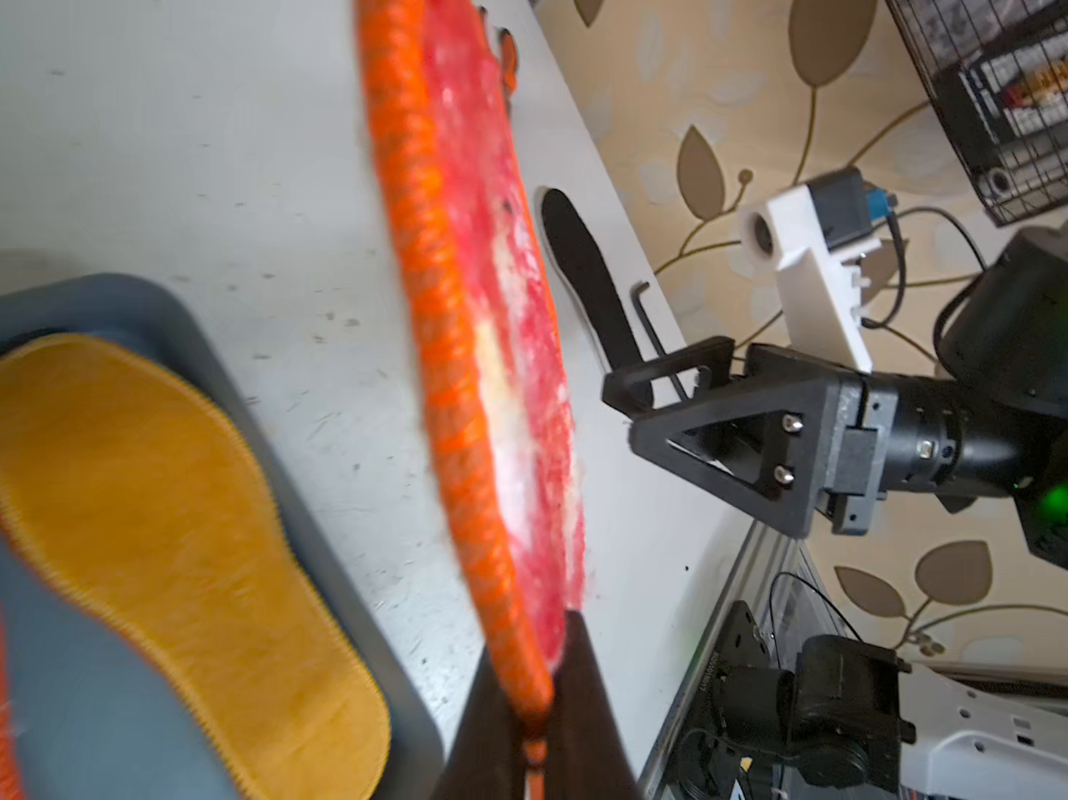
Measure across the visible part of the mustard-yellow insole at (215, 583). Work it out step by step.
True size ≈ 22.9 cm
Edges: (3, 356), (383, 764)
Size in pixels = √((383 - 3)² + (764 - 356)²) = 558 px
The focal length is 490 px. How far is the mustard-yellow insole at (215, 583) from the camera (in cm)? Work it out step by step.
Distance from the camera = focal length × true size / size in pixels = 490 × 22.9 / 558 = 20.1 cm
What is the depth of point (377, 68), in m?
0.060
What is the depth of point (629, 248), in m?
0.595
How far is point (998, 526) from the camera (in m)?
0.553
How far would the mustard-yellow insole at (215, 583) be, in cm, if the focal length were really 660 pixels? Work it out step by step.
Distance from the camera = focal length × true size / size in pixels = 660 × 22.9 / 558 = 27.1 cm
